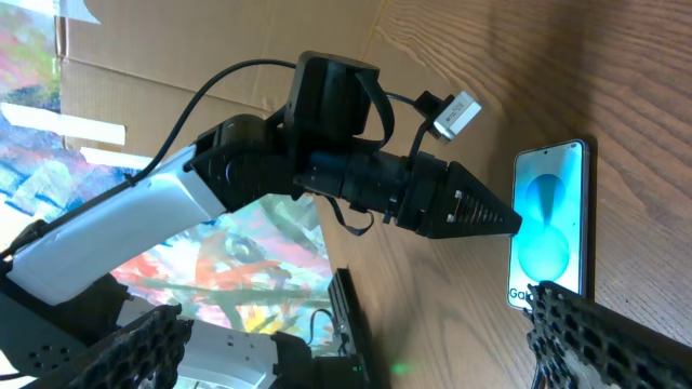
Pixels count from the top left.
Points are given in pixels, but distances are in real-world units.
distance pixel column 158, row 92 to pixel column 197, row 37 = 15.3 centimetres
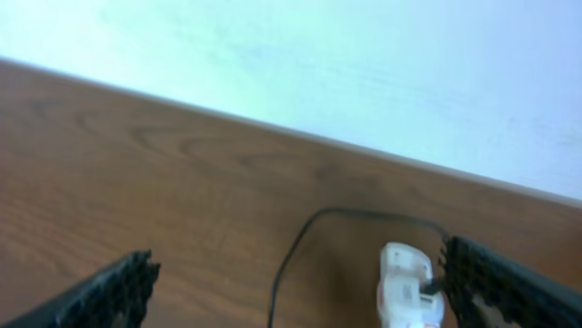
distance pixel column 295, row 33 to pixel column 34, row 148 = 45.3 centimetres
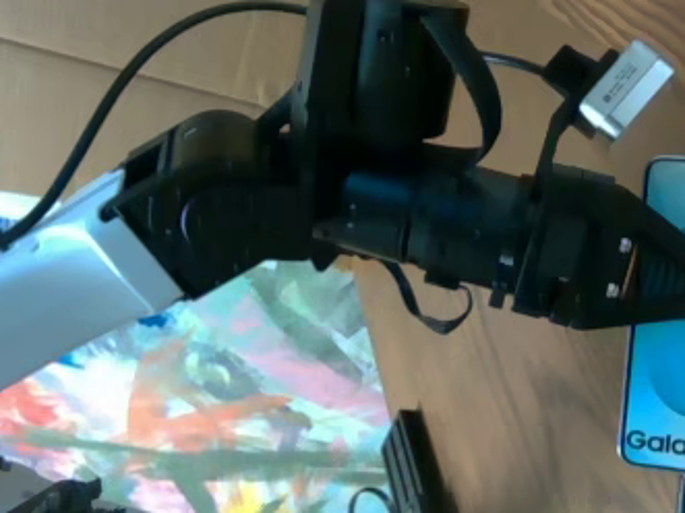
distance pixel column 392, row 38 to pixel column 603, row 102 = 9.7 centimetres
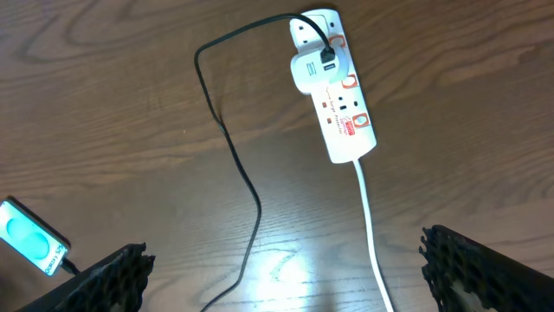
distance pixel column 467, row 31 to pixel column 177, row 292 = 57.8 centimetres
